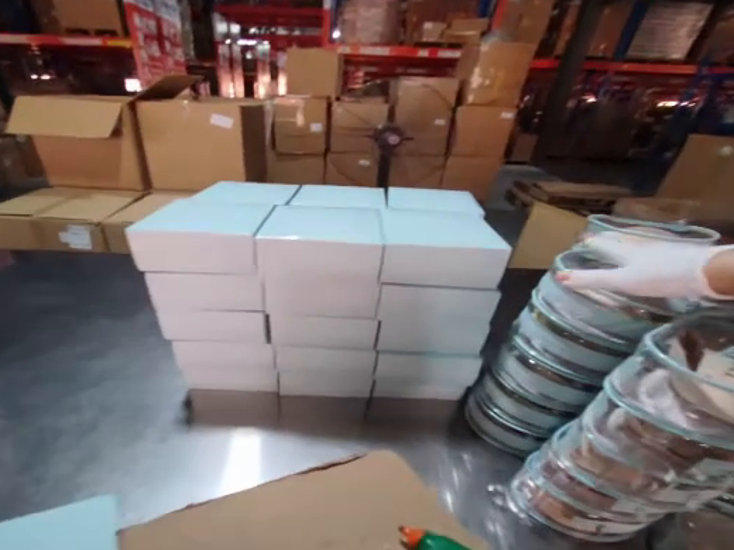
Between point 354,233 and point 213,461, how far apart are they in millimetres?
424

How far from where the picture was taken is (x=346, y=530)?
1.397 feet

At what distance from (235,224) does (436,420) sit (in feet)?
1.588

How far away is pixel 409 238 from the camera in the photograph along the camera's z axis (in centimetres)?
52.0

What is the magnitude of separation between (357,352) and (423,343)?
0.089m

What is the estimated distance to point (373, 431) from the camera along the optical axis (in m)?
0.683

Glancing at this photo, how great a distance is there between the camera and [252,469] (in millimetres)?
527

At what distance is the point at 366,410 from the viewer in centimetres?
68.1

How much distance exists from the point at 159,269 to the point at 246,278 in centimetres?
10.2

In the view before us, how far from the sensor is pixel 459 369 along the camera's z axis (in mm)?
614

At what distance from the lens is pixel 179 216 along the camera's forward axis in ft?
1.798

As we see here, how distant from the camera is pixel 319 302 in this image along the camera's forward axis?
543 mm

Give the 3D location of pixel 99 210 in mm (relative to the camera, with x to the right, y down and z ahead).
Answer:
(-1180, -376, 1943)

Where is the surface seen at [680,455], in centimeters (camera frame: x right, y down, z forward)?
(24.5, 18.8, 35.3)

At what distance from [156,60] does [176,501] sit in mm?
9765

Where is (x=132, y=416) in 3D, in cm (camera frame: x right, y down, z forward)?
(-32.8, 26.2, 57.0)

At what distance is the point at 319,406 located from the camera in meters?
0.668
